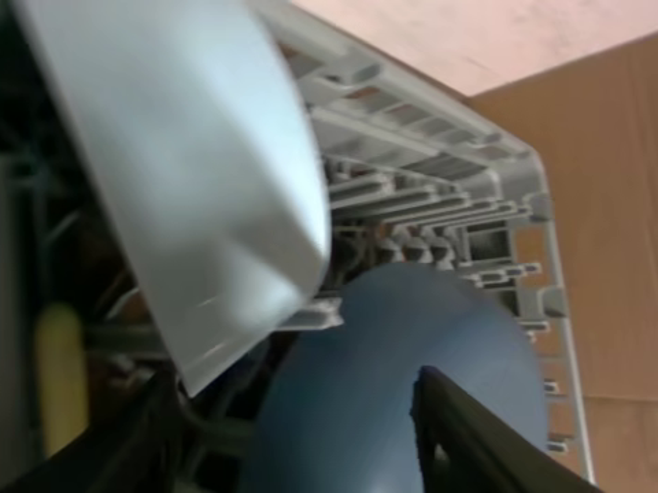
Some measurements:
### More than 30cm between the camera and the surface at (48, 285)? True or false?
false

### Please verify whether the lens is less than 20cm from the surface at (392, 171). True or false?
false

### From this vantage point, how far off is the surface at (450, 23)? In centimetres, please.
41.4cm

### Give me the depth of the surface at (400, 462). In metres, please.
0.162m

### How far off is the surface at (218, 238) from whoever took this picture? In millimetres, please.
89mm

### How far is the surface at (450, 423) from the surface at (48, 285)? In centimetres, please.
14.6cm

